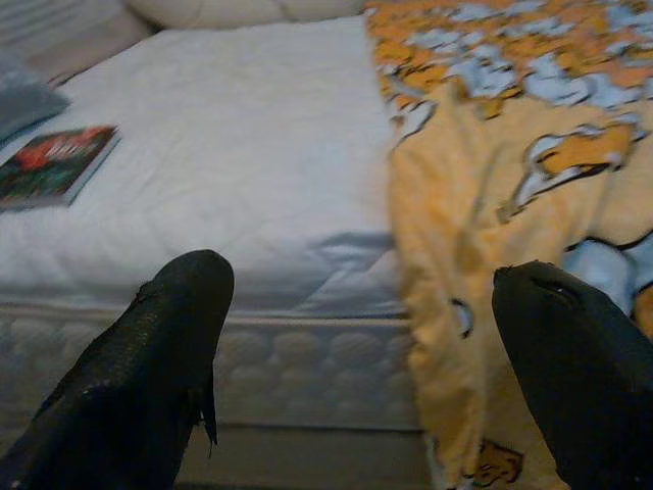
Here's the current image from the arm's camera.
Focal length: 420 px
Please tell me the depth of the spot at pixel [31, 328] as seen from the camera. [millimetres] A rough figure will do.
533 mm
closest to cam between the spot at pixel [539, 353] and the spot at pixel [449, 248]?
The spot at pixel [539, 353]
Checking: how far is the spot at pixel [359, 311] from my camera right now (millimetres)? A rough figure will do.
485 mm
